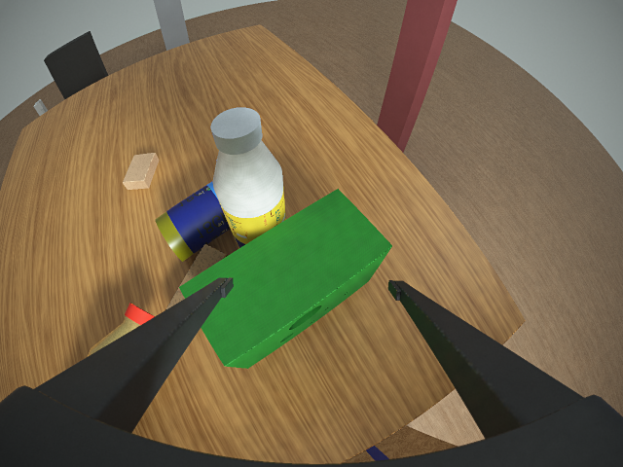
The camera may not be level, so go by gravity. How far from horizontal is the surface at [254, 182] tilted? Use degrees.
about 69 deg
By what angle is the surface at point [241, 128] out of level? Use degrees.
about 0 deg
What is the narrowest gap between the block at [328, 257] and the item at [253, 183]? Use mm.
about 5 mm
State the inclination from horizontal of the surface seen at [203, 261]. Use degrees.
about 0 deg
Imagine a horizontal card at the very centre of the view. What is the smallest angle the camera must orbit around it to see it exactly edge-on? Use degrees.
about 62 deg
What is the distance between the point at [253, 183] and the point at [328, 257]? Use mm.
about 75 mm
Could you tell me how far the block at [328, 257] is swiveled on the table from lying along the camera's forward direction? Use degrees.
about 49 deg
